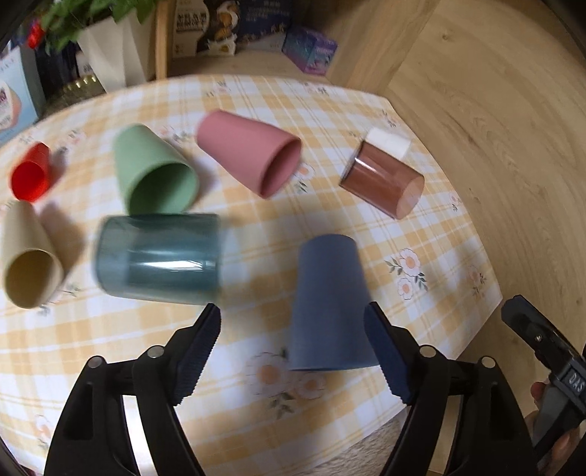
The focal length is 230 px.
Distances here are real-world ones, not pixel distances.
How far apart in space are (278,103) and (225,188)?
0.214 meters

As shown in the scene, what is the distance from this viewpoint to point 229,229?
0.219m

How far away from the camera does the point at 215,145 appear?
21.2 centimetres

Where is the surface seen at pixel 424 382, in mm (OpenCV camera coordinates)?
(42, 46, 55)

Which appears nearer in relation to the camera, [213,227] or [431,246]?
[213,227]

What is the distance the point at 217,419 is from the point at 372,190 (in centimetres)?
28.4

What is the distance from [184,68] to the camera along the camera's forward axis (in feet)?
1.282

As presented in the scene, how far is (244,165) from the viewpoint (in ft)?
0.656

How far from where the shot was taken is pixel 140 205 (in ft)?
0.599

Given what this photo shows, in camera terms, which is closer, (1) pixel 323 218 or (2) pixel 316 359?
(2) pixel 316 359

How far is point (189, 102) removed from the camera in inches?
11.71

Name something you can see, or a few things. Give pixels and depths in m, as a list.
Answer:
- matte blue plastic cup (328, 306): 0.148 m
- yellow-checked desk (425, 219): 0.317 m

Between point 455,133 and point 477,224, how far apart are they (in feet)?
0.653

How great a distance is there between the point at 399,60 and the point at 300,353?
645 mm

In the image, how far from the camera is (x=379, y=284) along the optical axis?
0.239 metres

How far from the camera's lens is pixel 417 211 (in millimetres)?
319

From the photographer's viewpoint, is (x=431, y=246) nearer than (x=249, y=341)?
No

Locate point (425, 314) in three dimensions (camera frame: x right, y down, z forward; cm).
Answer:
(16.2, 9.2, 23.9)
